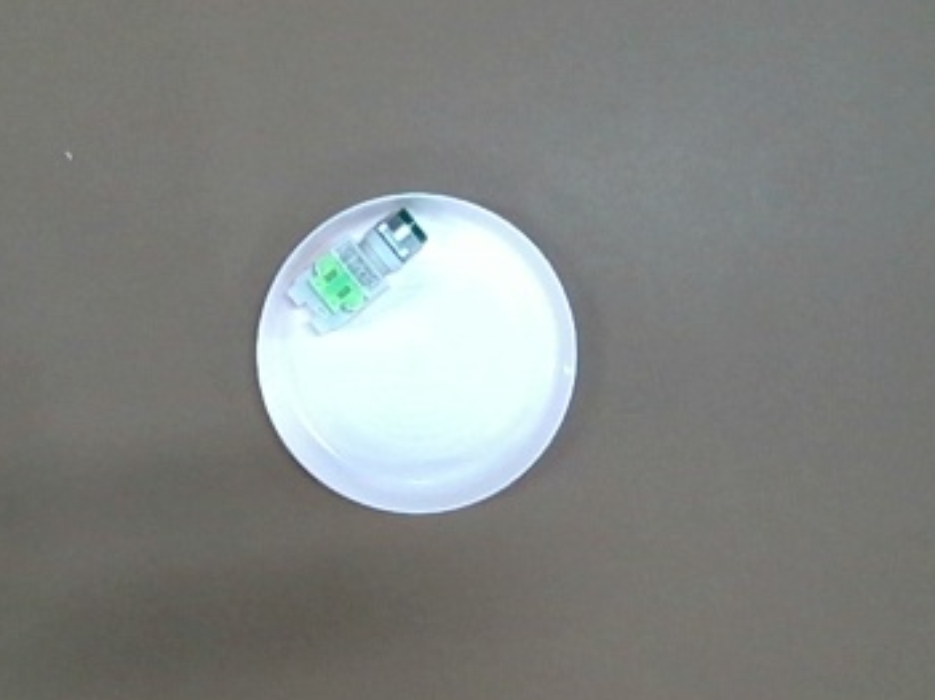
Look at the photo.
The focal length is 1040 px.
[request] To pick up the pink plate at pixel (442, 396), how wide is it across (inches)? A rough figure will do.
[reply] ~7 in
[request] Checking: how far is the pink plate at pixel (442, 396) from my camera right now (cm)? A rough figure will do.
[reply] ~61 cm
